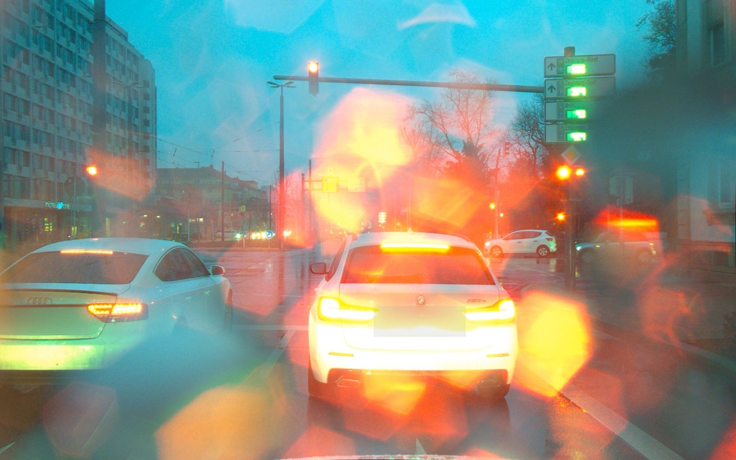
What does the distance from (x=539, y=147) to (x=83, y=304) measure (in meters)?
13.6

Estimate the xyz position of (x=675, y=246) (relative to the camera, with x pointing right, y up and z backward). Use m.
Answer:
(7.64, -0.49, -15.70)

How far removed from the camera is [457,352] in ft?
15.8

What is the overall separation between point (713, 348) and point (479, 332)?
195 inches

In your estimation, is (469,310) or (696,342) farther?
(696,342)

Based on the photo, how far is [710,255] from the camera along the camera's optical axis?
17.1 meters

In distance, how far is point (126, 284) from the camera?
523cm

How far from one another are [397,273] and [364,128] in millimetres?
64777

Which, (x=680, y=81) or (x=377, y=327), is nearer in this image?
(x=377, y=327)

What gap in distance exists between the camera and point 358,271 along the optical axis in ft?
16.0

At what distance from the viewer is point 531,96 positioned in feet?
54.1

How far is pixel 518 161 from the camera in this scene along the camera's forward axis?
16709 mm

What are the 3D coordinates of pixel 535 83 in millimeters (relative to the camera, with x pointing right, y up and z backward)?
(4280, 3604, -16400)

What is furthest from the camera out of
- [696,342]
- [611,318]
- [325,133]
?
[325,133]

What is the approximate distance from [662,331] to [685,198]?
25.5 feet

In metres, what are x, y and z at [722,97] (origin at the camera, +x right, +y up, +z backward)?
(9.24, 3.24, -16.40)

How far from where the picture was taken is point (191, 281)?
22.0ft

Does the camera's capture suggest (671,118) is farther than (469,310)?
Yes

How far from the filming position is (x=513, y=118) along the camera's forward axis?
654 inches

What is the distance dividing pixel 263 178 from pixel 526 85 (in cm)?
3049

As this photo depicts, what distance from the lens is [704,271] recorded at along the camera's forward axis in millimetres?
17320

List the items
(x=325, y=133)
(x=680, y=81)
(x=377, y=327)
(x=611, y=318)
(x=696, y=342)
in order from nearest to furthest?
(x=377, y=327) < (x=696, y=342) < (x=611, y=318) < (x=680, y=81) < (x=325, y=133)

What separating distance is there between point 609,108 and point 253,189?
36143 millimetres
